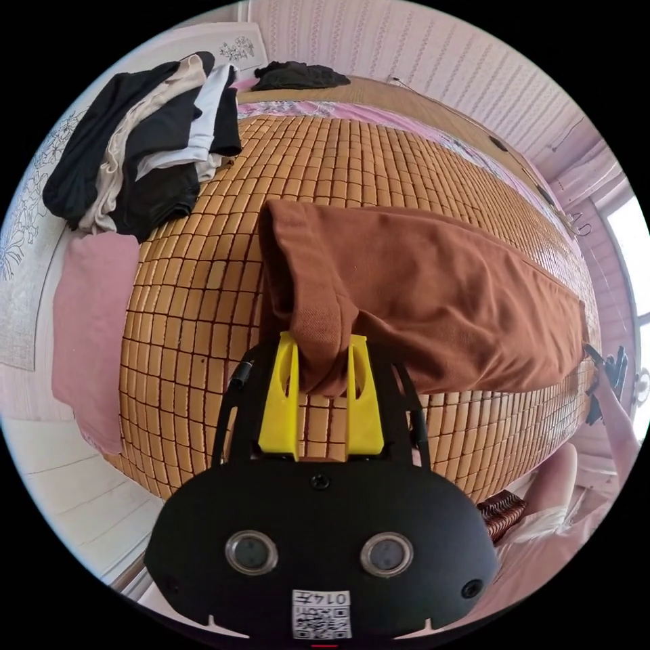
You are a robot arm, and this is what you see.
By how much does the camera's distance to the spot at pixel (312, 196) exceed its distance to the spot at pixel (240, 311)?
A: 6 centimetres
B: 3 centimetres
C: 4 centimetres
C: 4 centimetres

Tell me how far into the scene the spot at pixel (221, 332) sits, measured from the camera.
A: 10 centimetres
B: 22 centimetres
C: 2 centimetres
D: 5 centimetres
B: 22 centimetres

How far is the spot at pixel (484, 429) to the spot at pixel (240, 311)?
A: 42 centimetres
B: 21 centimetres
A: 42 centimetres

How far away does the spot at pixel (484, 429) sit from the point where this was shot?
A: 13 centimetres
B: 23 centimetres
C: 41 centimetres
B: 23 centimetres

